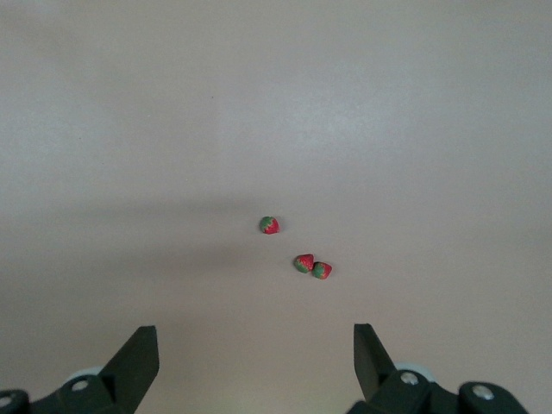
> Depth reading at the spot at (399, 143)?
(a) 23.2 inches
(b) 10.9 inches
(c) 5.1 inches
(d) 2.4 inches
(a) 23.2 inches
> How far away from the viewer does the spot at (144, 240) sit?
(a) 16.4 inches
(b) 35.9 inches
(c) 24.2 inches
(c) 24.2 inches
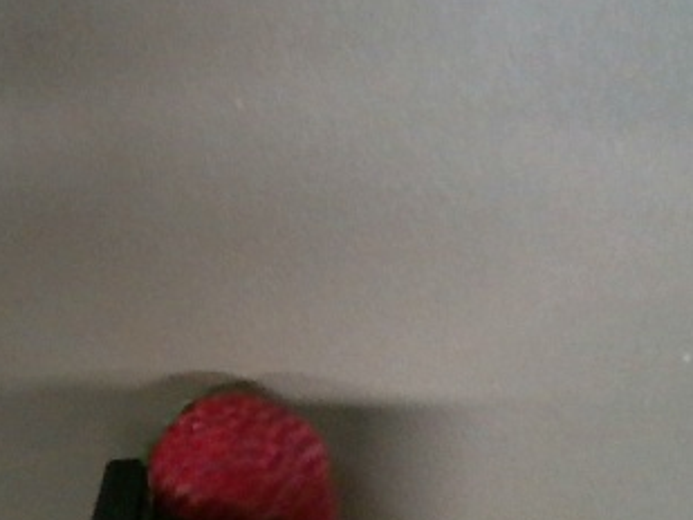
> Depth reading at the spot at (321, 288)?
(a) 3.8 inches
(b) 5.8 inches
(b) 5.8 inches
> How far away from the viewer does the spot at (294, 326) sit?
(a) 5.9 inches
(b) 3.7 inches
(a) 5.9 inches
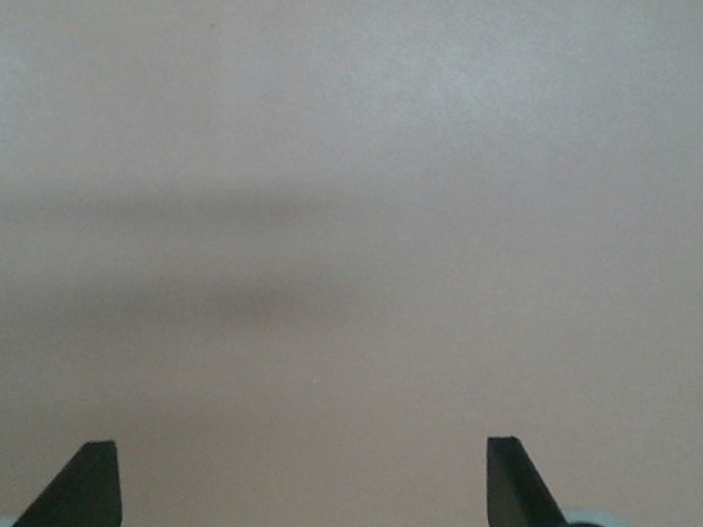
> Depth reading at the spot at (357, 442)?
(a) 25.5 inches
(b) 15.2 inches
(a) 25.5 inches
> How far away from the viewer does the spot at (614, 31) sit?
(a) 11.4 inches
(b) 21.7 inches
(b) 21.7 inches
